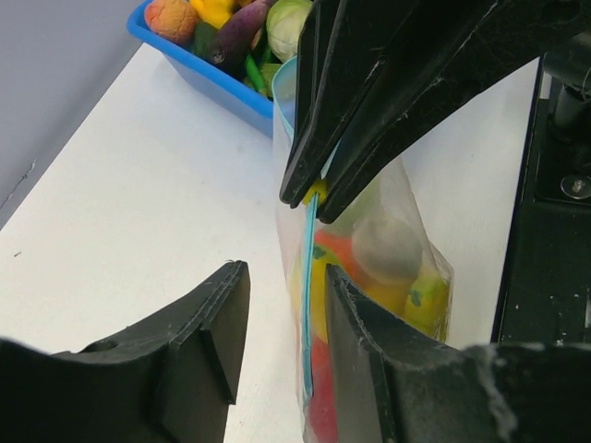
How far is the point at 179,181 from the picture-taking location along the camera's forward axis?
56.6 cm

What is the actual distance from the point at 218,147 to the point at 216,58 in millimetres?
128

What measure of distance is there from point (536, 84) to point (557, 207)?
0.581ft

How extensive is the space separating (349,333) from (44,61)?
79.7 centimetres

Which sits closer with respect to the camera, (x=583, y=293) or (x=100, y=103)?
(x=583, y=293)

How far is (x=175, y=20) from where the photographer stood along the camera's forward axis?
0.541 m

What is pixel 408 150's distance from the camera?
0.481 metres

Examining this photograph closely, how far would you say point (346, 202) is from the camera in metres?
0.166

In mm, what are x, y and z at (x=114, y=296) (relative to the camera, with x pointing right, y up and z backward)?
(-224, -93, -494)

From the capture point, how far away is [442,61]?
0.120m

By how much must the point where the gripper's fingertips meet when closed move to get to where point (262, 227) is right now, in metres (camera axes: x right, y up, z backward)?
(-0.035, 0.011, -0.336)

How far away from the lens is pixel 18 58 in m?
0.643

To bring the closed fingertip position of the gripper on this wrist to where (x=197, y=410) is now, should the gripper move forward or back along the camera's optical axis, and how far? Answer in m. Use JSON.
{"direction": "back", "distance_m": 0.062}

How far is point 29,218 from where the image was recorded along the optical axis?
0.618 m

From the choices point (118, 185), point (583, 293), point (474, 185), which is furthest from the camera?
point (118, 185)

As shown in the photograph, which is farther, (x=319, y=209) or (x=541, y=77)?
(x=541, y=77)

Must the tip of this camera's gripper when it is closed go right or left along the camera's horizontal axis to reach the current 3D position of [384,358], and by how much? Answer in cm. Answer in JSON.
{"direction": "right", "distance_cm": 1.9}

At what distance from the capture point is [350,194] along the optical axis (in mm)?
162

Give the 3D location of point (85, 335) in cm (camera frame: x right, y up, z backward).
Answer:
(-25.2, -13.7, -47.7)

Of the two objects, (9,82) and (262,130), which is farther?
(9,82)

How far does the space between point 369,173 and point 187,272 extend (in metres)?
0.371

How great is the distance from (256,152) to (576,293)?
0.397 m

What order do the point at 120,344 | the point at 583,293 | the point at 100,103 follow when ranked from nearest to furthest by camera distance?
the point at 120,344 → the point at 583,293 → the point at 100,103

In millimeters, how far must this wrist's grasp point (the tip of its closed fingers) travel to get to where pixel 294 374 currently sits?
269

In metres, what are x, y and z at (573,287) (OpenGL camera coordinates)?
(0.248, -0.059, -0.352)

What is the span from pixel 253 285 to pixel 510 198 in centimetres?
28.9

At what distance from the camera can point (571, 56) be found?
33.6cm
